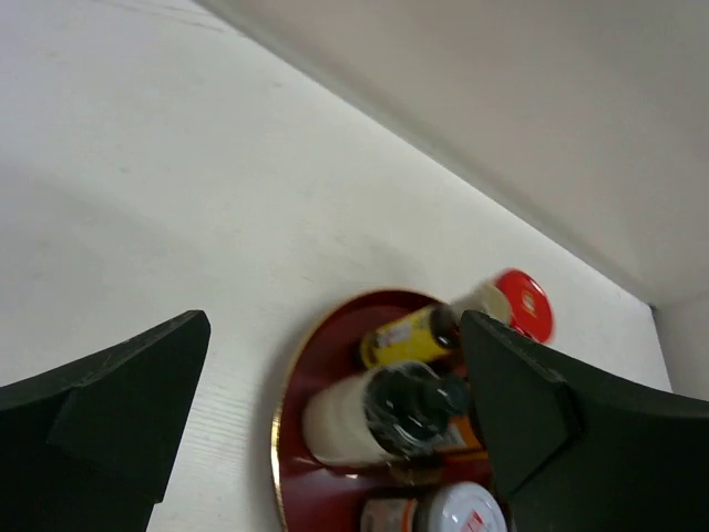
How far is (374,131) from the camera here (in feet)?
1.85

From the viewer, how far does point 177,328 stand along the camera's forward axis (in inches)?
4.93

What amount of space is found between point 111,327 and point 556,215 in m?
0.66

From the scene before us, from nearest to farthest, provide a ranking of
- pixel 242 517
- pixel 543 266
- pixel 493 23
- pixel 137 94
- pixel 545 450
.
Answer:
pixel 545 450 < pixel 242 517 < pixel 137 94 < pixel 493 23 < pixel 543 266

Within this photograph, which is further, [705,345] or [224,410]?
[705,345]

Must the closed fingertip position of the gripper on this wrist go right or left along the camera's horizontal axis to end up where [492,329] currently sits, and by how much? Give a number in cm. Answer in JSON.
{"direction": "right", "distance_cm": 4.6}

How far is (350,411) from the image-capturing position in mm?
287

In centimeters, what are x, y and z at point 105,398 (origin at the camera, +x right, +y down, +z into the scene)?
(-5.0, 2.6, 8.8)

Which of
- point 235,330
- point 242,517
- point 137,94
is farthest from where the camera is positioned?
point 137,94

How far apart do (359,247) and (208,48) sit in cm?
27.1

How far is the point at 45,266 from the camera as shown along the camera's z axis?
29.4 centimetres

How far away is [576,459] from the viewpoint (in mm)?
75

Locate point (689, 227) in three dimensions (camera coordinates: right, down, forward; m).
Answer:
(0.538, -0.070, 0.669)

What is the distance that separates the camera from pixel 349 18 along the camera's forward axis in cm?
50.7

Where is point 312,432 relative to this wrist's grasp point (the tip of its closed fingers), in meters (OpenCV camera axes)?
(-0.020, 0.104, 0.176)

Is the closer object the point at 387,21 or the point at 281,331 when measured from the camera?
the point at 281,331

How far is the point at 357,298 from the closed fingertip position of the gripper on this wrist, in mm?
251

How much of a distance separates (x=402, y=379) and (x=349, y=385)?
0.05 m

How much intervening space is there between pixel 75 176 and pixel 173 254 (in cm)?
9.3

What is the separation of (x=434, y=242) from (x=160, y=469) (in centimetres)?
46.3

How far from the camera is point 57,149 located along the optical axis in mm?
331

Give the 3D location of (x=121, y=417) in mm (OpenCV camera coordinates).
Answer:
(-50, 32, 94)

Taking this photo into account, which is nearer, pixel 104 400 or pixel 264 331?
pixel 104 400

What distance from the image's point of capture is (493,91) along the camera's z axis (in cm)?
54.7

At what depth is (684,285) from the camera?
0.78 metres

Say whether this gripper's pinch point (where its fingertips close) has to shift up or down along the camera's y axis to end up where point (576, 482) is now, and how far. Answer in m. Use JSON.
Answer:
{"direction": "down", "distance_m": 0.020}
